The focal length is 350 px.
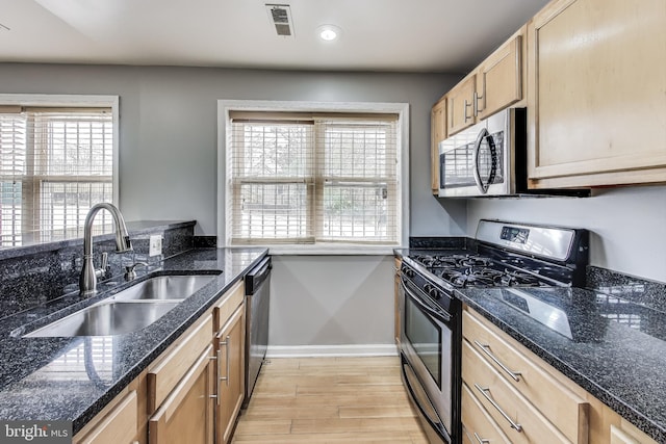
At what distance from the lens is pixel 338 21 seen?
213cm

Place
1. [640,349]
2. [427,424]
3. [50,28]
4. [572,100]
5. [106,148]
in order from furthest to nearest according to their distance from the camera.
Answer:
[106,148]
[50,28]
[427,424]
[572,100]
[640,349]

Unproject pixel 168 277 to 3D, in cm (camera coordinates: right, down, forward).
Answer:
(-93, 31, 200)

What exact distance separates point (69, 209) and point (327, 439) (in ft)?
8.70

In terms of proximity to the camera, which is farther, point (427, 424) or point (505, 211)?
point (505, 211)

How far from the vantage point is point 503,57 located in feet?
5.88

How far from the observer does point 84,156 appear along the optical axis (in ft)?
9.45

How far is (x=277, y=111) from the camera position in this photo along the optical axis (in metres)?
2.95

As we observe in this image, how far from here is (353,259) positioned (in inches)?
117

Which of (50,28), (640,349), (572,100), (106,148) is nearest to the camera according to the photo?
(640,349)

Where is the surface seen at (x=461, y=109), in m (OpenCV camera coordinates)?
(0.85, -0.74, 2.33)

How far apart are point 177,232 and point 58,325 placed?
1.46 m

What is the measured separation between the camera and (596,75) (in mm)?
1180

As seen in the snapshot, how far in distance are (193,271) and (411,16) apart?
196 centimetres

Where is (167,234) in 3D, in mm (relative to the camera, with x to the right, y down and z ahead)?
(-1132, 85, 2418)

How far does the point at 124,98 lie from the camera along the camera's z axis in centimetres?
285

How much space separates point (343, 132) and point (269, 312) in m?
1.62

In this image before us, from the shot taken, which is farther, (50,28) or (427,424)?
(50,28)

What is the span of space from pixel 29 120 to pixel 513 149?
3.50m

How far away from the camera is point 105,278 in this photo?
1.71 meters

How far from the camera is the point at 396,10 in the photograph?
202 centimetres

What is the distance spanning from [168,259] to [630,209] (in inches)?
99.9
